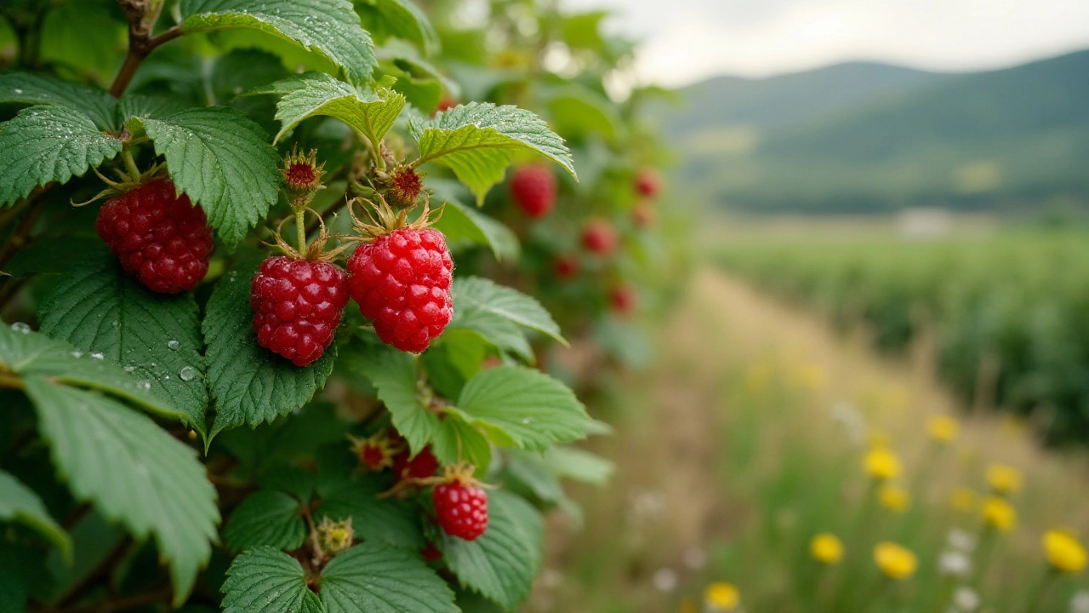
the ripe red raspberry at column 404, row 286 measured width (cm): 2.0
